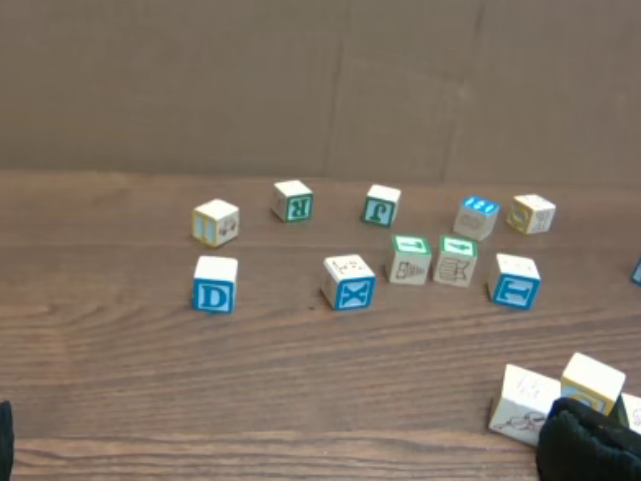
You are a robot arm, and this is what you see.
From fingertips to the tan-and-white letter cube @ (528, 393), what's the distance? 26.6 cm
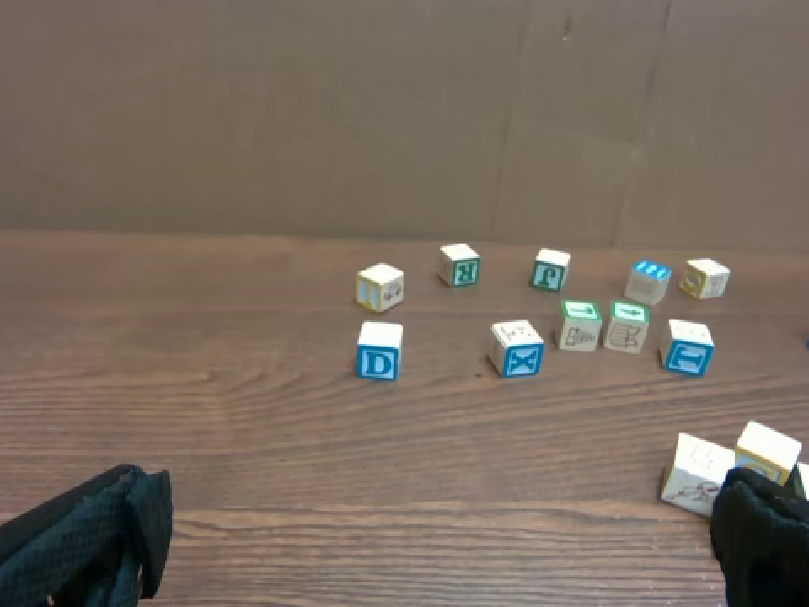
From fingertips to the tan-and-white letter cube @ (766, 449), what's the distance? 30.1 cm
